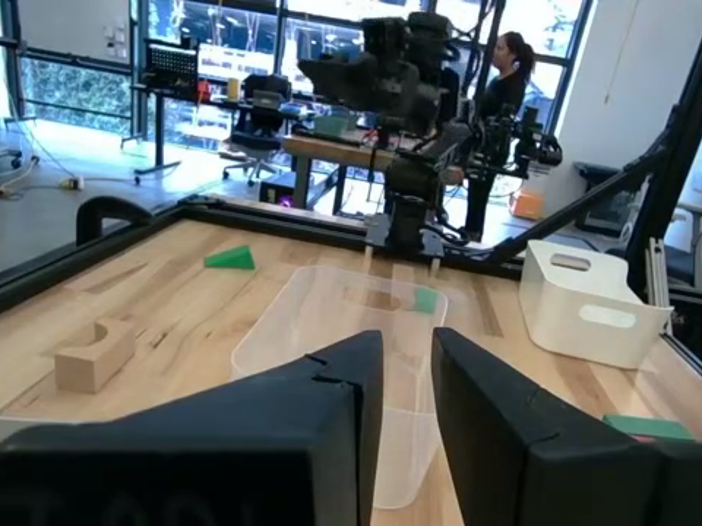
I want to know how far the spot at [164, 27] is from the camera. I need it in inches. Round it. 156 in
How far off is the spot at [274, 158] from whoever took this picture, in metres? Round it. 3.59 m
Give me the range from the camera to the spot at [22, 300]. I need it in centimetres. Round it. 46 cm
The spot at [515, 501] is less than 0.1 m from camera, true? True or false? True
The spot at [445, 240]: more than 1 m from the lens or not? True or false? False
